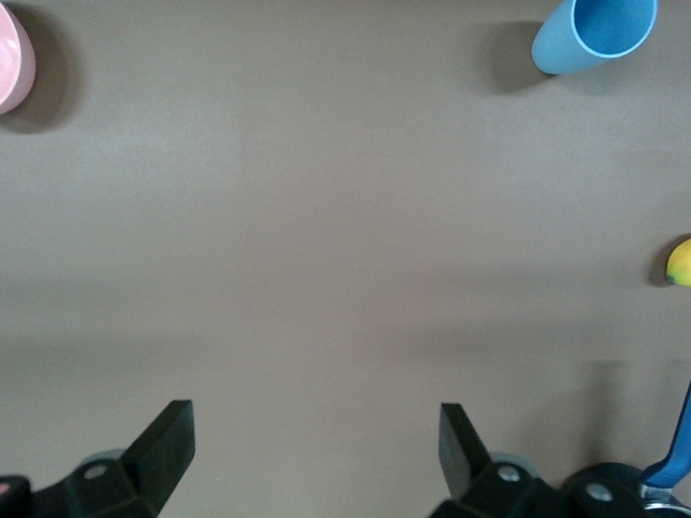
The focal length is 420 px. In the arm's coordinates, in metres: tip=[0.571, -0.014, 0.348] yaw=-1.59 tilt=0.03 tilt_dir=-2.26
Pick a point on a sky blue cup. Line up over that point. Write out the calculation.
Sky blue cup: pixel (565, 45)
Spot straight below the gripper: (329, 271)
Gap right in the image ≈ 0.236 m
Gap up in the image ≈ 0.235 m
Image right, in the arm's axes = (cos(yaw), sin(yaw)) = (cos(-1.59), sin(-1.59)) = (-0.019, -1.000)
Image up, in the arm's axes = (-sin(yaw), cos(yaw)) = (1.000, -0.019)
Move = gap right · image right + gap up · image up = 0.236 · (-0.019, -1.000) + 0.235 · (1.000, -0.019) = (0.231, -0.240) m
Target = tip + move = (0.571, -0.014) + (0.231, -0.240) = (0.802, -0.254) m
Length of the move = √(0.231² + (-0.240)²) = 0.333 m
Lined up already (within 0.02 m)? 0.333 ≥ 0.02, so no
